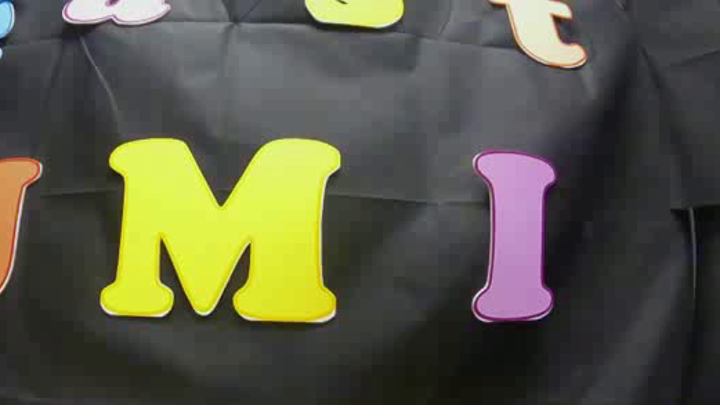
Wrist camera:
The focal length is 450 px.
Q: Find the difference in distance from the camera, point 375,18 versus point 143,144.
A: By about 12.3 cm.
Q: Please tell me whether point 130,78 or point 543,141 is farther from the camera.
A: I think point 543,141.
Q: Point 4,347 and point 559,347: which is further from the camera?
A: Point 559,347, it's more distant.
Q: Need depth of point 448,343 from the camera.
A: That's 56.3 cm.
